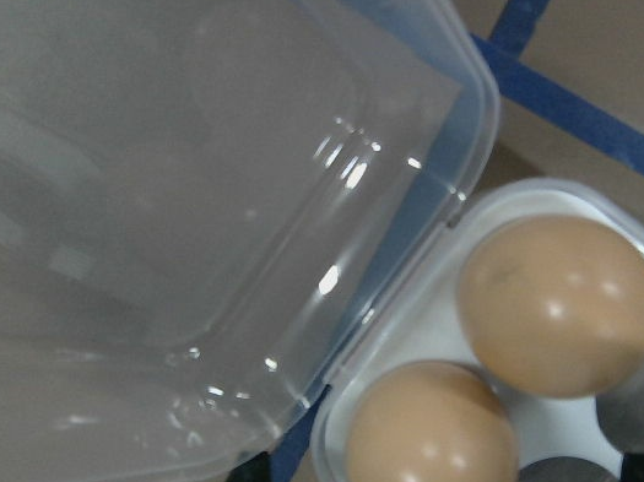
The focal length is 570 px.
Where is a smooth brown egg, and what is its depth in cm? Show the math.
Pixel: (432, 445)
Endpoints: (346, 456), (517, 456)
Span in pixels = 517 - 346 = 171 px
Real span ≈ 3.9 cm
Depth = focal length × real span / span in pixels = 570 × 3.9 / 171 = 13.0 cm
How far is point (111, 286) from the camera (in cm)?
16.9
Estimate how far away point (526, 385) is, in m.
0.126
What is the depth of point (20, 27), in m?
0.153
